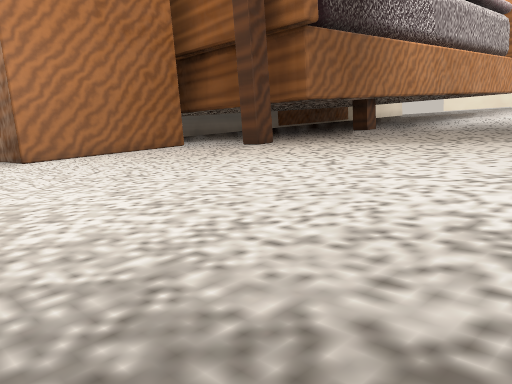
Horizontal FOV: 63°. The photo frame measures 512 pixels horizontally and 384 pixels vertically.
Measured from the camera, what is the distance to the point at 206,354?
0.113 metres

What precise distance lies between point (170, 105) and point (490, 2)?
5.668 ft

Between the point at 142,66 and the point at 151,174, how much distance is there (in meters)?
0.670

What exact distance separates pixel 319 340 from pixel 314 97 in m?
0.985

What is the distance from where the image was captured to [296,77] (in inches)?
41.39

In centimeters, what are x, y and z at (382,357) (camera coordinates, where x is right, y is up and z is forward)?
(3.2, -4.2, 10.5)

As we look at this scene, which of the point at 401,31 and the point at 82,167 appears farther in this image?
the point at 401,31

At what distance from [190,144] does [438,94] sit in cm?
96.1

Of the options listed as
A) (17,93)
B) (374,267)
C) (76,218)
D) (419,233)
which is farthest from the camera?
(17,93)

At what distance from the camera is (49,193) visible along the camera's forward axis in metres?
0.442

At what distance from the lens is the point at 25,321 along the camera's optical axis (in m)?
0.141

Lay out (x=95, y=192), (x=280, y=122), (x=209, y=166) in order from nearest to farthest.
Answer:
(x=95, y=192), (x=209, y=166), (x=280, y=122)

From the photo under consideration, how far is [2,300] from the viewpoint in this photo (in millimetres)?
161

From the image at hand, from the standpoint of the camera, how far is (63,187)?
483 mm

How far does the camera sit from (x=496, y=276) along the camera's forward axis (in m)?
0.149

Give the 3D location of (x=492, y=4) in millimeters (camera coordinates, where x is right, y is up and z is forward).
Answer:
(1155, 916, 2026)

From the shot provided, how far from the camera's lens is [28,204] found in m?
0.381

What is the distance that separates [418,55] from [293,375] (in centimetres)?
152.0

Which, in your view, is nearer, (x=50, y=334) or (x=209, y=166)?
(x=50, y=334)

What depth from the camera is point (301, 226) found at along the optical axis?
0.236 meters

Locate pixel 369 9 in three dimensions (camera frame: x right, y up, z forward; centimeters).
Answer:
(34.6, 55.6, 126.4)

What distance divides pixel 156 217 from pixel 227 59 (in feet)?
3.352

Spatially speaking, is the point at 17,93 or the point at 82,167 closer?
the point at 82,167
